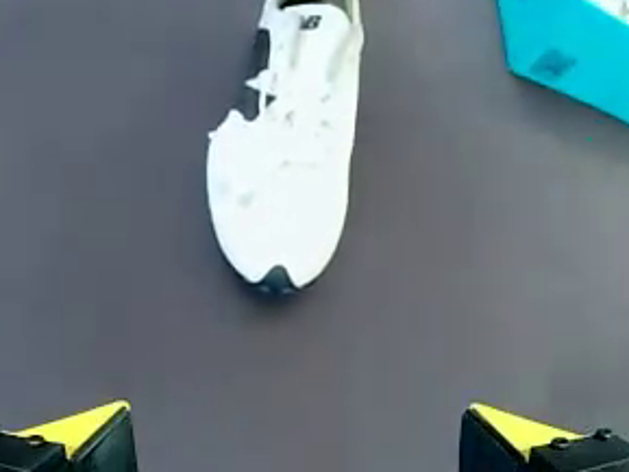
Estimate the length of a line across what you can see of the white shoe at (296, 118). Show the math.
Real span ≈ 9.0 cm
Edge pixels: (231, 112), (352, 124)
Span in pixels = √((352 − 231)² + (124 − 112)²) = 122 px
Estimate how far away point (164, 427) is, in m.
0.304
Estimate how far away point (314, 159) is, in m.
0.306
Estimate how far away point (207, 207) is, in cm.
35.8
